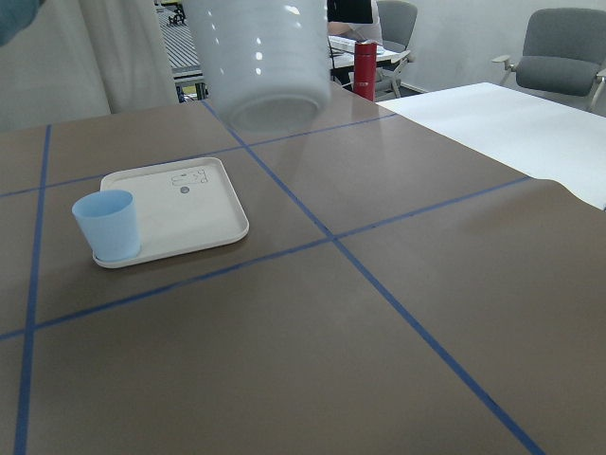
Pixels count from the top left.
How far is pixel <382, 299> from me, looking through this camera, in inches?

20.7 inches

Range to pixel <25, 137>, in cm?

105.8 centimeters

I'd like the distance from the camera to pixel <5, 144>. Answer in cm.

102.5 centimeters

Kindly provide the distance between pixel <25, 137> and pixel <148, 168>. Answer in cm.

43.5 centimeters

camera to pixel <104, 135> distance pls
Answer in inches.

41.3 inches

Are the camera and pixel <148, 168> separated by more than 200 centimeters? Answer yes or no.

no

